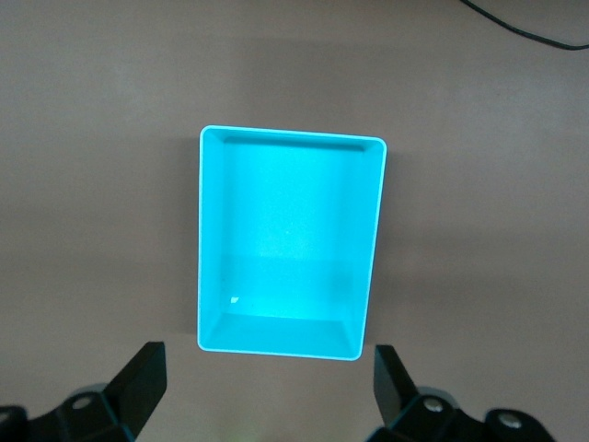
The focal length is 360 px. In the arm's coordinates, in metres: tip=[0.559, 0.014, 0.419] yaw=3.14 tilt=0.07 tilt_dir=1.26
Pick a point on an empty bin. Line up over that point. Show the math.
Empty bin: pixel (293, 134)
Where the gripper would land: (293, 212)
Error right in the image ≈ 0.003 m
Error up in the image ≈ 0.117 m
Image right, in the arm's axes = (cos(yaw), sin(yaw)) = (cos(3.14), sin(3.14)) = (-1.000, 0.002)
Image up, in the arm's axes = (-sin(yaw), cos(yaw)) = (-0.002, -1.000)
Move = error right × image right + error up × image up = 0.003 × (-1.000, 0.002) + 0.117 × (-0.002, -1.000) = (-0.003, -0.117) m
New position = tip + move = (0.559, 0.014) + (-0.003, -0.117) = (0.556, -0.103) m
Length of the move = √((-0.003)² + (-0.117)²) = 0.117 m
Lined up to begin with (within 0.02 m)? 0.117 ≥ 0.02, so no
